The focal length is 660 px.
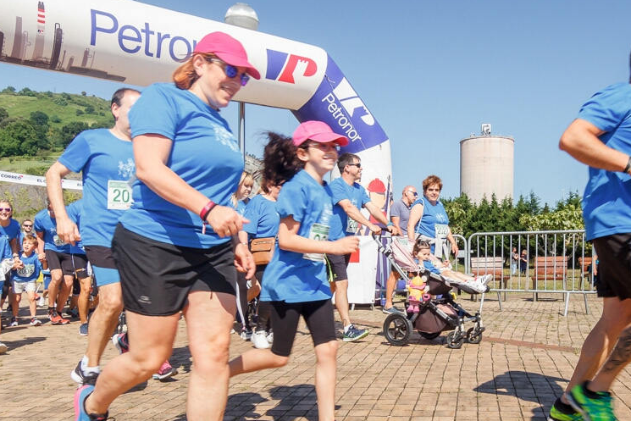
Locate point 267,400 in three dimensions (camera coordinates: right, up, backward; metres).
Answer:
(-0.36, -1.41, -4.85)

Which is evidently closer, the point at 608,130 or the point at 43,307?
the point at 608,130

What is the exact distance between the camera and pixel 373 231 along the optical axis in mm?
7063

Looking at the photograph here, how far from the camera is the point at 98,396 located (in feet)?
10.9

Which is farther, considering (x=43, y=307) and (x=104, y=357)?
(x=43, y=307)

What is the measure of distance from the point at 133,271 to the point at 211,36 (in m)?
1.15

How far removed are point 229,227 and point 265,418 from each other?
81.9 inches

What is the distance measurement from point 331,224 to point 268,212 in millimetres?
3678

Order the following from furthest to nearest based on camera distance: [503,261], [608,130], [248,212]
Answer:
[503,261], [248,212], [608,130]

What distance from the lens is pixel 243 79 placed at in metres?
3.30

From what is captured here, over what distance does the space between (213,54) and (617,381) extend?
4.00 m

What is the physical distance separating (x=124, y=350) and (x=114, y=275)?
1.92 meters

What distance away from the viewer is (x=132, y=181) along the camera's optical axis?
314 centimetres

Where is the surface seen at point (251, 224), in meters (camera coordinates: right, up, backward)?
(-0.73, -0.16, -7.66)

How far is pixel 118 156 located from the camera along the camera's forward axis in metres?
5.04

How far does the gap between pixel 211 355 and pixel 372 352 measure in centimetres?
428

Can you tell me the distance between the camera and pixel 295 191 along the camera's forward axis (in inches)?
150

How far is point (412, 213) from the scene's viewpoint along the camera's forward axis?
32.0 feet

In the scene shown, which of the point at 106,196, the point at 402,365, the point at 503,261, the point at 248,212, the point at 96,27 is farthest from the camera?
the point at 503,261

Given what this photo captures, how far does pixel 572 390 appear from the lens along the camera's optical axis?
142 inches

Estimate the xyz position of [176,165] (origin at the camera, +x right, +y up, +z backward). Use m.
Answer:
(-0.62, 0.20, -2.97)

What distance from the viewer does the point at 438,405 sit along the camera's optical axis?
449 centimetres

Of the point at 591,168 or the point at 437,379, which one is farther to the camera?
the point at 437,379
